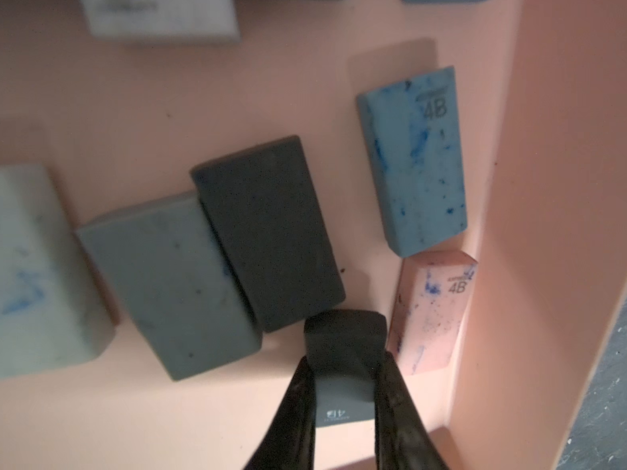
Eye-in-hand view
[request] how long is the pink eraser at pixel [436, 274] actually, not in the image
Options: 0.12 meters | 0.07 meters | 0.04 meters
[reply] 0.04 meters
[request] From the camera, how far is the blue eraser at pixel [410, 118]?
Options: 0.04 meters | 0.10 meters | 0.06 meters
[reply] 0.06 meters
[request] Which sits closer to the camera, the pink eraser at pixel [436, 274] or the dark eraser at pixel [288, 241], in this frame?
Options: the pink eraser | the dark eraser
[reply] the dark eraser
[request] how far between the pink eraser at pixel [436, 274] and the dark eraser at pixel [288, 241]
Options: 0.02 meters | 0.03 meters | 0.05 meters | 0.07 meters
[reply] 0.05 meters
